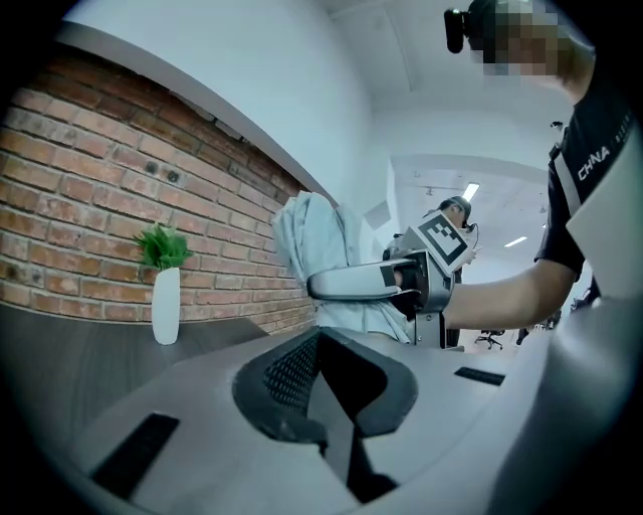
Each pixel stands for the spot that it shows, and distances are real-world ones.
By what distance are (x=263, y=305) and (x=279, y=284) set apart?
0.446 ft

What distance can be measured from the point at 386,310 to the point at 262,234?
615mm

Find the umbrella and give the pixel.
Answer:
(311, 252)

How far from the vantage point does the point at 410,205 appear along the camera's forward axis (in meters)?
3.266

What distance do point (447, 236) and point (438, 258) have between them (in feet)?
0.114

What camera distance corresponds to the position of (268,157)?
1.921ft

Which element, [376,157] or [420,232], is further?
[376,157]

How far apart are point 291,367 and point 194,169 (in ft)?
1.915

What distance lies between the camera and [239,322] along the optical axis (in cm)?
53.5

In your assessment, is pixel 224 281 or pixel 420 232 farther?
pixel 224 281

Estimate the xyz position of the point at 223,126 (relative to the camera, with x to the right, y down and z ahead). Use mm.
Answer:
(-338, -448, 378)

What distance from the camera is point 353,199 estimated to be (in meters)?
1.098

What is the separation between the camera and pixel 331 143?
74.4 centimetres

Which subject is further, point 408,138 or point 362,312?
point 408,138

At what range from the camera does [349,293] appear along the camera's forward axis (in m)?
0.131

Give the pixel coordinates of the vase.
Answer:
(166, 305)

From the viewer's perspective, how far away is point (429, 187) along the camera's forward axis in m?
2.616

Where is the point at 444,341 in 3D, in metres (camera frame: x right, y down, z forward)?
(0.130, 0.091, 0.120)

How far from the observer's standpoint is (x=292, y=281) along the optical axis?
85.7 cm
